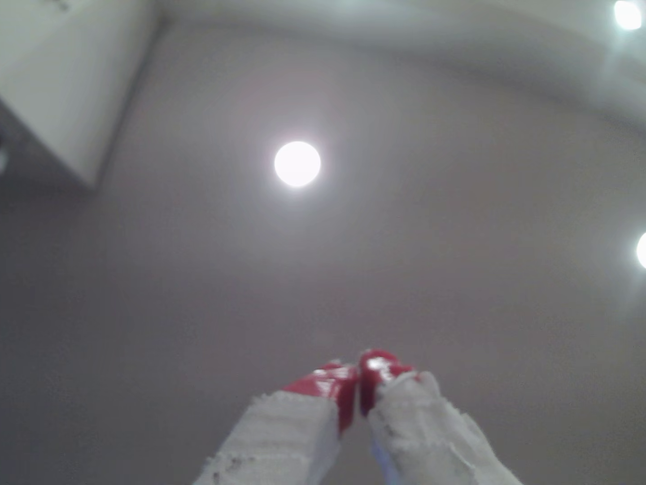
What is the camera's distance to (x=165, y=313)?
750mm

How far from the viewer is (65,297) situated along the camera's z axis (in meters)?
0.745

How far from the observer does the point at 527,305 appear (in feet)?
2.580

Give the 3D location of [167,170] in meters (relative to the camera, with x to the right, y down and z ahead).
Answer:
(-0.230, -0.107, 0.793)

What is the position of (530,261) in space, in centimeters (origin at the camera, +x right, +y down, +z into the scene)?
(32.0, 2.7, 80.0)

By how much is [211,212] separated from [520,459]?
595mm

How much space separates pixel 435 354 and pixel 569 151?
1.361 ft

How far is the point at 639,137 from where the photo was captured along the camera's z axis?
2.836ft

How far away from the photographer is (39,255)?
757mm

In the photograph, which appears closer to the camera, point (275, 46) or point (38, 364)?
point (38, 364)

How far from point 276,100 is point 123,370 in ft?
1.515

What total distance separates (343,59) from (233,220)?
0.313m

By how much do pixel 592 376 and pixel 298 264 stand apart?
505mm

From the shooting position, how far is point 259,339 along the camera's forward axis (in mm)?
750

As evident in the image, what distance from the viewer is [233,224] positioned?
782mm

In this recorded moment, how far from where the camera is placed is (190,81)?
2.701 feet

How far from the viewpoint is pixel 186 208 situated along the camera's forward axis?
0.783 meters

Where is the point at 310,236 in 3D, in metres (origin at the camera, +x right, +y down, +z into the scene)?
(-0.017, -0.008, 0.786)

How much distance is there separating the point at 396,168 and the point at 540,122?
0.278 m
